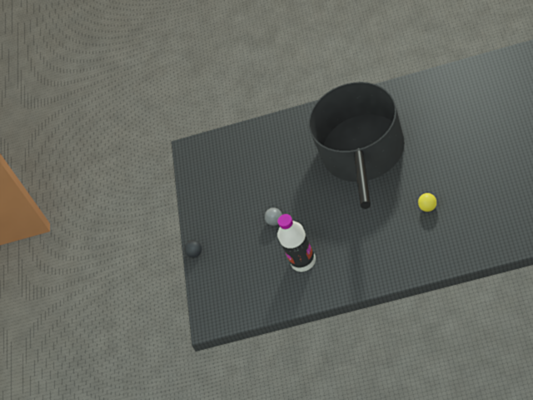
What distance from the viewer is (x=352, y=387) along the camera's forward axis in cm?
358.1

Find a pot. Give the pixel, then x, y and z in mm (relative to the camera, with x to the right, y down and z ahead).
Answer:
(355, 128), at (206, -165, 2955)

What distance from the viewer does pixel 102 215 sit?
13.798ft

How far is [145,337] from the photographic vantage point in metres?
3.875

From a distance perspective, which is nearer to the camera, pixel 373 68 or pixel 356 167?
pixel 356 167

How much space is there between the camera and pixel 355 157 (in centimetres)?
276.2

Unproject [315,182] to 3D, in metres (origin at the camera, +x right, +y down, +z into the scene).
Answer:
(0.111, -0.039, 2.899)

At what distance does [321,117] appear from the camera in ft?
9.574

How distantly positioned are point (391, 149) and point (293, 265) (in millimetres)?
342

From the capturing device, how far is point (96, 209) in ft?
13.873

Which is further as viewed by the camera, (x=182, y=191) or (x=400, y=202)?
(x=182, y=191)

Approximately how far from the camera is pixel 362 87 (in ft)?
9.495

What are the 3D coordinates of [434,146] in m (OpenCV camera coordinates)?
(0.378, -0.121, 2.868)

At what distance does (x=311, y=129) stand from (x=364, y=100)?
157 millimetres

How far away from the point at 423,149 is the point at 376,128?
0.130 metres

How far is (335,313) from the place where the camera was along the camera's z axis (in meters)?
2.705

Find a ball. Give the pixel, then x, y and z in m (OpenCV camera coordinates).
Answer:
[427,202], at (0.347, 0.004, 2.739)

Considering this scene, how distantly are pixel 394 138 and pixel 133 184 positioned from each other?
1.608 m

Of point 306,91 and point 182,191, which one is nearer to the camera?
point 182,191
